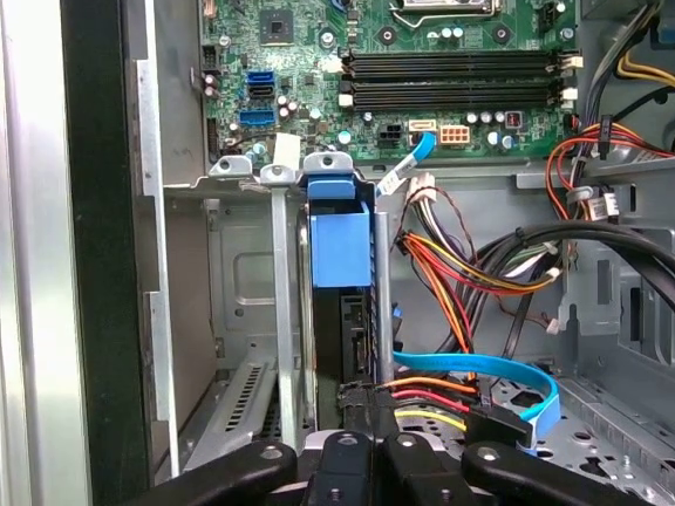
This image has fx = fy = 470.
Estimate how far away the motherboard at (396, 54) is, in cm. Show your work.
Real size ≈ 23.9 cm
Endpoints: (202, 54), (574, 54)
Size in pixels = 574 − 202 = 372 px
Depth = focal length × real size ÷ size in pixels = 470 × 23.9 ÷ 372 = 30.2 cm
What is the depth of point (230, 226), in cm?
32.3
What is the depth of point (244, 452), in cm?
10.5
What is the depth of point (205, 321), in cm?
29.8
